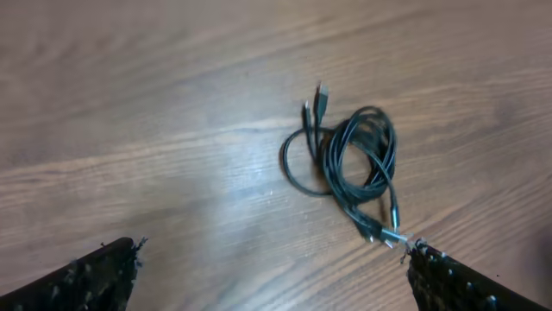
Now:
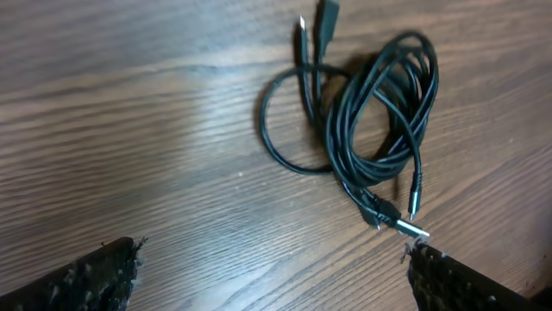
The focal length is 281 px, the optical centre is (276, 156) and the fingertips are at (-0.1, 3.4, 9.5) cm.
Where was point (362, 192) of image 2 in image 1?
[355, 210]
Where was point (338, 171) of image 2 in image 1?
[335, 192]
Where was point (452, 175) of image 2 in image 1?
[429, 206]
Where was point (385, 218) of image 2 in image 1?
[372, 228]
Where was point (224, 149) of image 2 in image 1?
[261, 177]
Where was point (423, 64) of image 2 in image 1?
[382, 125]
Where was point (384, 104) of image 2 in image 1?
[362, 150]
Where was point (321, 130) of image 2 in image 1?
[322, 166]
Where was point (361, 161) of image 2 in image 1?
[350, 185]
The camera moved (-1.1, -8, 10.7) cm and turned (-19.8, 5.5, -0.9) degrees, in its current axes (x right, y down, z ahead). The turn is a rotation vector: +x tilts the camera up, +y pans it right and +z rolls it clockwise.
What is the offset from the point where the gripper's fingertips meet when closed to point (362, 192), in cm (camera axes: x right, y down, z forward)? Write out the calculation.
Same point in image 1: (355, 210)
Lens distortion: small
With the camera's turn undone = (355, 210) rotated by (19.8, -5.5, 0.9) degrees = (326, 113)
Parallax in y = 113 − 192 = -79 px
Pixels from centre = 113 − 156 = -43 px
Depth = (focal length × move down − pixels from centre × move ahead) / parallax = (281 × (-8) − (-43) × 10.7) / (-79) = (-2248 − (-460.1)) / (-79) = -1787.9 / (-79) = 22.6 cm
Right of the camera = (x − centre x) × depth / focal length = (362 − 276) × 22.6 / 281 = 6.9 cm
Down from the camera = (y − centre y) × depth / focal length = (192 − 156) × 22.6 / 281 = 2.9 cm
Offset = (right, down, depth) − fingertips = (6.9, 2.9, 22.6) − (-0.1, 3.4, 9.5) = (7.0, -0.5, 13.1) cm
Between the fingers? no
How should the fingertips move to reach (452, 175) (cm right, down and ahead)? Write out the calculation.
Same point in image 1: (429, 206)
Lens distortion: small
With the camera's turn undone = (429, 206) rotated by (19.8, -5.5, 0.9) degrees = (395, 110)
Parallax in y = 110 − 175 = -65 px
Pixels from centre = 110 − 156 = -46 px
Depth = (focal length × move down − pixels from centre × move ahead) / parallax = (281 × (-8) − (-46) × 10.7) / (-65) = (-2248 − (-492.2)) / (-65) = -1755.8 / (-65) = 27.0 cm
Right of the camera = (x − centre x) × depth / focal length = (452 − 276) × 27.0 / 281 = 16.9 cm
Down from the camera = (y − centre y) × depth / focal length = (175 − 156) × 27.0 / 281 = 1.8 cm
Offset = (right, down, depth) − fingertips = (16.9, 1.8, 27.0) − (-0.1, 3.4, 9.5) = (17.0, -1.6, 17.5) cm
Between the fingers? no
